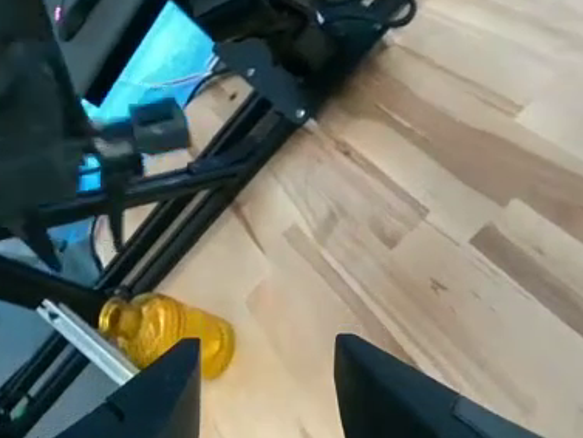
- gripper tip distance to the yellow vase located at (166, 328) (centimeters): 32.2
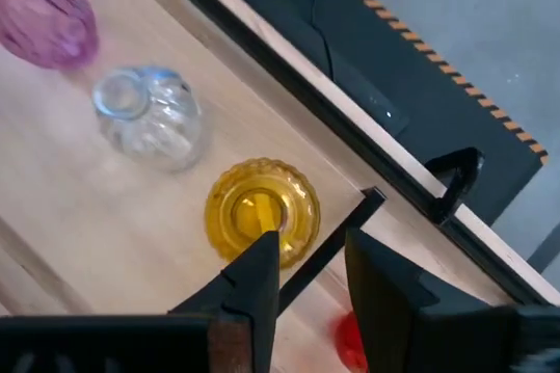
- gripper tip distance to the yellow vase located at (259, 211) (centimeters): 6.3
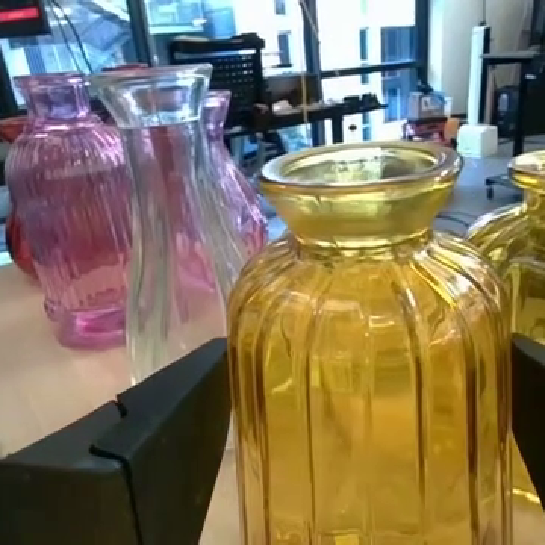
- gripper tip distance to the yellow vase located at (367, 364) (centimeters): 3.1
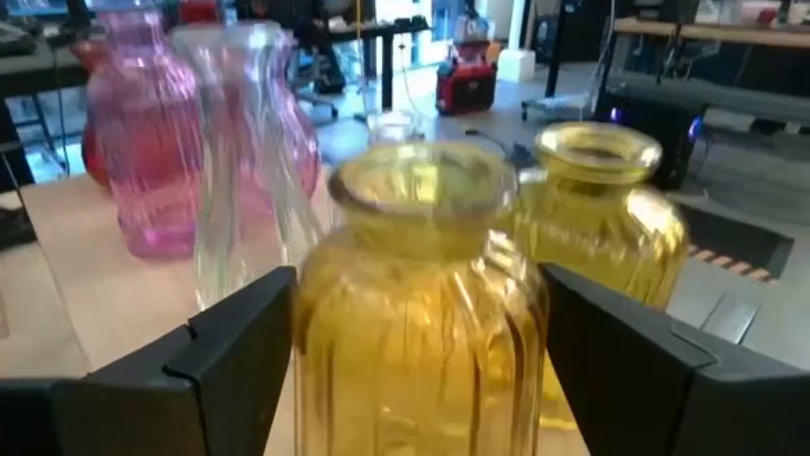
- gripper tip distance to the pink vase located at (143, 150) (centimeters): 18.2
